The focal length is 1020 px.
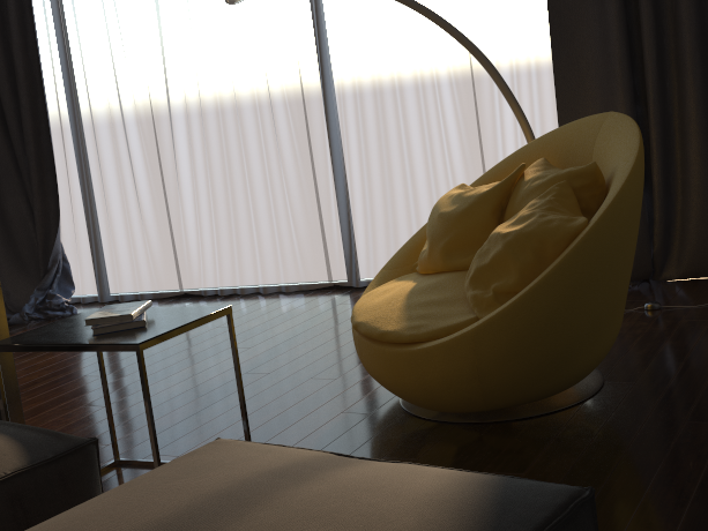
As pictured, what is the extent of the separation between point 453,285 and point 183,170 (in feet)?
11.0

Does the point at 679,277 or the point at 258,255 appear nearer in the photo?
the point at 679,277

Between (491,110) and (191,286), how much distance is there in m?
2.37

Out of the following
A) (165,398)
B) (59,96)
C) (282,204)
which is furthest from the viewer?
(59,96)

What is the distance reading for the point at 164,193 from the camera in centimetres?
678

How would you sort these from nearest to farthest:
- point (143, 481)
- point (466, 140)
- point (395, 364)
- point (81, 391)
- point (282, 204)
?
point (143, 481) → point (395, 364) → point (81, 391) → point (466, 140) → point (282, 204)

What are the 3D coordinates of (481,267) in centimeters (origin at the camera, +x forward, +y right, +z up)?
(348, 44, -1)

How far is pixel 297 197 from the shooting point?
6402 millimetres

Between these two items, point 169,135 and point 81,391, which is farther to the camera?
point 169,135

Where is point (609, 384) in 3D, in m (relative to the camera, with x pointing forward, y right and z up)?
(3.79, 0.96, -0.45)

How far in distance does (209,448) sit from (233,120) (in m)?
4.24

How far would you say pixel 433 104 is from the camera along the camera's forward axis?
19.5 feet

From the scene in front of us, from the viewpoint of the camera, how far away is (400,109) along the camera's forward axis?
6.00 m

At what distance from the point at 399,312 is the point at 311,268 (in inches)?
112

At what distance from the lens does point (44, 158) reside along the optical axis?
6970 mm

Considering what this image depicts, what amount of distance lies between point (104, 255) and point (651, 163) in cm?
379

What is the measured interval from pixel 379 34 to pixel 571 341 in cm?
323

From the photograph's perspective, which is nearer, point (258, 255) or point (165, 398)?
point (165, 398)

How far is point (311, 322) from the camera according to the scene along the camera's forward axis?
561 centimetres

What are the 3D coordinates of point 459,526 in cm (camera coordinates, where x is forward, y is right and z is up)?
(183, 19, -46)

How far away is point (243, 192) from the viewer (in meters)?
6.58

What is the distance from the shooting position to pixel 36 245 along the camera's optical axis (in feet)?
23.4

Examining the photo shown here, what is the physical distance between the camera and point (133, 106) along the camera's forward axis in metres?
6.78
